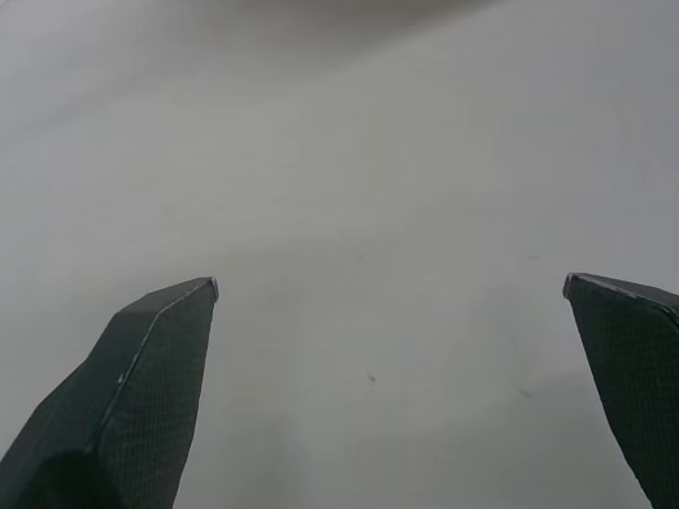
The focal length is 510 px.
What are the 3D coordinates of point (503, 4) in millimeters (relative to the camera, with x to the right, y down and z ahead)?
(64, -99, 202)

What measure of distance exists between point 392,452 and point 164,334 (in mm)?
64

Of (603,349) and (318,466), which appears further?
(318,466)

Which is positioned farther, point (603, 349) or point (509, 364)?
point (509, 364)

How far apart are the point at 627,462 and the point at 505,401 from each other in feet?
0.10

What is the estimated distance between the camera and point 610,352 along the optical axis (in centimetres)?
8.7

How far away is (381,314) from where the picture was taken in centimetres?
13.7

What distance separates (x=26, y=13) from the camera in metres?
0.32

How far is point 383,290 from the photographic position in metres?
0.14

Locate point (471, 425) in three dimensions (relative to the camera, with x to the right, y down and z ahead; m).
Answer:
(0.029, 0.037, 0.111)

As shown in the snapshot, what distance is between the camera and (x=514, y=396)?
109 mm

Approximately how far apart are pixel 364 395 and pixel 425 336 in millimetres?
21

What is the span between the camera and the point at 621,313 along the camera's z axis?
0.09 m

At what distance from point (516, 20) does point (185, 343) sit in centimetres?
17.9

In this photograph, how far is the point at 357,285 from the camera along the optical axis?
14.4 centimetres

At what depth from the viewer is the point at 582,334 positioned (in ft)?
0.32

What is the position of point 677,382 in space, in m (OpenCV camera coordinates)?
(0.046, 0.017, 0.069)

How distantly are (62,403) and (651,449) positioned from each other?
0.267 ft

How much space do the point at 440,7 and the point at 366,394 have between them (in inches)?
6.48

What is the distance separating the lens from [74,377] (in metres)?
0.06
